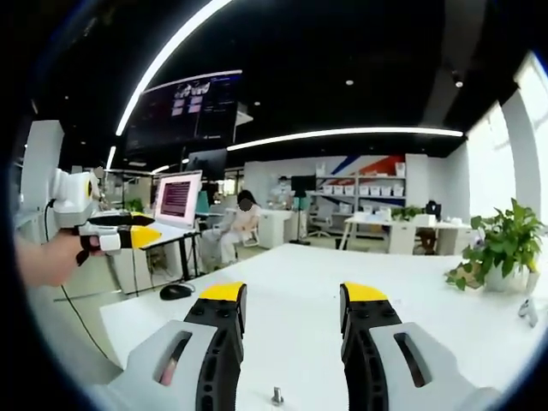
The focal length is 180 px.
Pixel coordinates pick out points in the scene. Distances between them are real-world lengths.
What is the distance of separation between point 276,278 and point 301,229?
390.0 centimetres

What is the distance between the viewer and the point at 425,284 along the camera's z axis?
505 millimetres

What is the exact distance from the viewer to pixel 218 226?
8.437 feet

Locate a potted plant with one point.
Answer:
(499,253)

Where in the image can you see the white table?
(291, 265)

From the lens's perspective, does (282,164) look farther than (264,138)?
Yes

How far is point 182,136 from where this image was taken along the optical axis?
61.9cm

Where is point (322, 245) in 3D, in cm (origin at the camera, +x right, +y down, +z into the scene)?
(75.5, 92.3, 397.0)

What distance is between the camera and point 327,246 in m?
3.846

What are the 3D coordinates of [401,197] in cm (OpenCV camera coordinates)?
(321.8, -20.0, 449.4)

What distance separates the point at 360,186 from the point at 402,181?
132.9 centimetres

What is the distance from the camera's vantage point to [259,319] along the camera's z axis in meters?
0.400

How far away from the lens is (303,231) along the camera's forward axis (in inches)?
184.34

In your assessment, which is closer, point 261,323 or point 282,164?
point 261,323

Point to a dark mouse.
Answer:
(175, 291)

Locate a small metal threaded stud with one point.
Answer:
[276,396]

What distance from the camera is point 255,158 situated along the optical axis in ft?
19.919

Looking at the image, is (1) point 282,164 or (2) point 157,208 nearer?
(2) point 157,208

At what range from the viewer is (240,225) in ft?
7.311

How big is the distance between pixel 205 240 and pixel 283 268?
184.3 centimetres

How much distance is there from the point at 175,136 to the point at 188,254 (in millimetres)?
1753

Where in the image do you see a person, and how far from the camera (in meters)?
(244, 220), 2.306 meters
